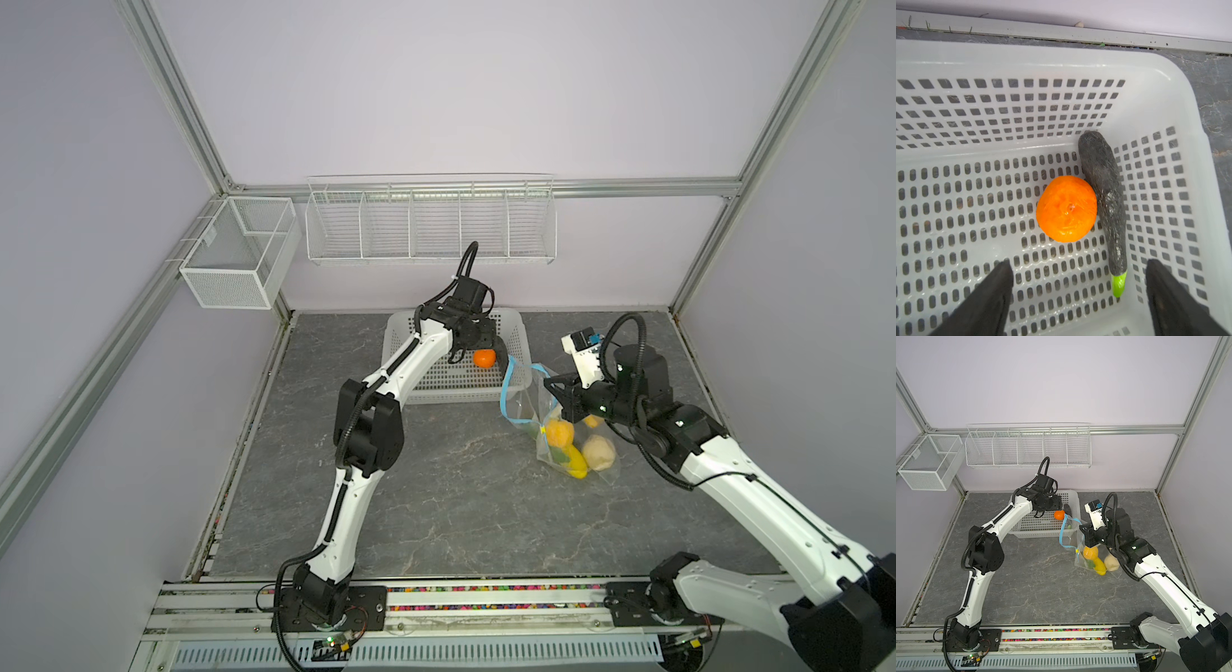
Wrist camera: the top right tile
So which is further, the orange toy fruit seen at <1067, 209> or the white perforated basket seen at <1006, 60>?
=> The orange toy fruit.
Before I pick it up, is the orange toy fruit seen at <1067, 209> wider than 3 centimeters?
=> Yes.
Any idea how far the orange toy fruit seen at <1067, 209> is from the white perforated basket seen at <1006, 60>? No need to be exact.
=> 12 centimeters.
